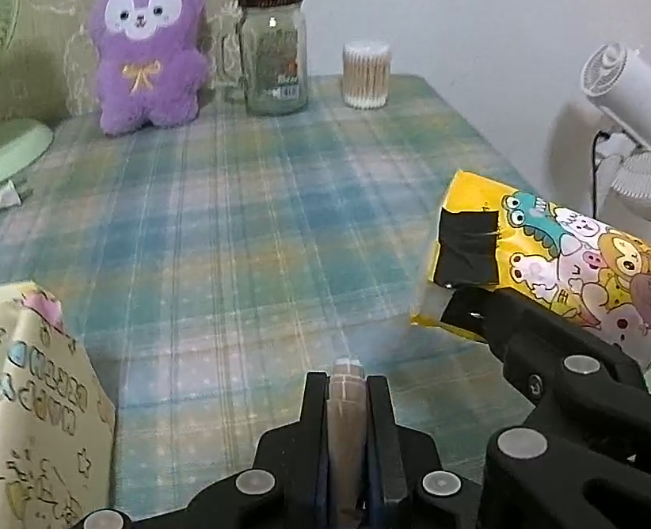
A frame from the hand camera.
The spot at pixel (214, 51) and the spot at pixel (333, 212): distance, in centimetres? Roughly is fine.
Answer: 35 cm.
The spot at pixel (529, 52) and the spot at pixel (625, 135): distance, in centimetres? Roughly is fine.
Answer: 20 cm.
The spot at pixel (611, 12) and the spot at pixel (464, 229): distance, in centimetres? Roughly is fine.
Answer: 79 cm.
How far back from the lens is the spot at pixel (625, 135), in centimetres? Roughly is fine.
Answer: 61 cm.
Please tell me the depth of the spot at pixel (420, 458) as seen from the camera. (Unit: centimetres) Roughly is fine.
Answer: 9 cm.
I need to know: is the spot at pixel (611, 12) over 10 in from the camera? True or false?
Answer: True.
